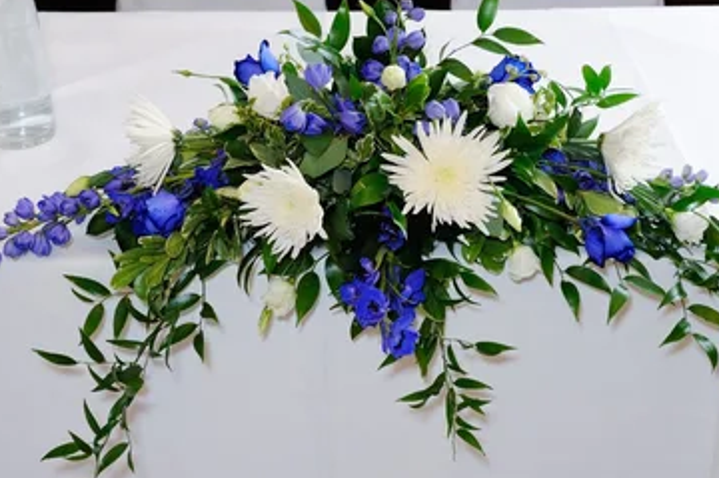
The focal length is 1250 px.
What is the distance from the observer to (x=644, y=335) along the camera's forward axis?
3.18ft

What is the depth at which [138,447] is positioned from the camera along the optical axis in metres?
1.00

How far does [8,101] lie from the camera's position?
1.14 metres

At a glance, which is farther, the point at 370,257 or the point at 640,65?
the point at 640,65

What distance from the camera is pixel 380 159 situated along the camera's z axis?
88 cm

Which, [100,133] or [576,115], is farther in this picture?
[100,133]

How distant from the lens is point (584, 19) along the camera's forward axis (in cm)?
146

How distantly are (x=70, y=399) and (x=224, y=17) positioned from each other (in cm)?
64

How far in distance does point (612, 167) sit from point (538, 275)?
0.34 ft

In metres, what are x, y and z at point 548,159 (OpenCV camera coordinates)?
(0.14, -0.06, 0.92)

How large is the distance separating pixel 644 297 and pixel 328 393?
26cm

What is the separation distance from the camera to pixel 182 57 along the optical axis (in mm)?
1367

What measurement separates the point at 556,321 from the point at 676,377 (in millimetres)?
110

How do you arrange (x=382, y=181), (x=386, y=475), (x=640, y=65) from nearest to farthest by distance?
(x=382, y=181) < (x=386, y=475) < (x=640, y=65)

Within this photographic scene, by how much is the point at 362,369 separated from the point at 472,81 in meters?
0.24

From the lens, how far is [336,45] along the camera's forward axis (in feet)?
3.13

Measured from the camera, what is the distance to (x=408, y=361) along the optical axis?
0.97 meters

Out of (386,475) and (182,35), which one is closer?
(386,475)

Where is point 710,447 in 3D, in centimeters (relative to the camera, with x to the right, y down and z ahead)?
(28, 17, 101)

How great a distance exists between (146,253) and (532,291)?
0.29 meters

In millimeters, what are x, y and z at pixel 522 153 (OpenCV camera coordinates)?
(115, -61, 887)

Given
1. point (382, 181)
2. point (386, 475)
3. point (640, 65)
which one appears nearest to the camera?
point (382, 181)

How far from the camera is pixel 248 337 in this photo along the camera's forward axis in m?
0.97
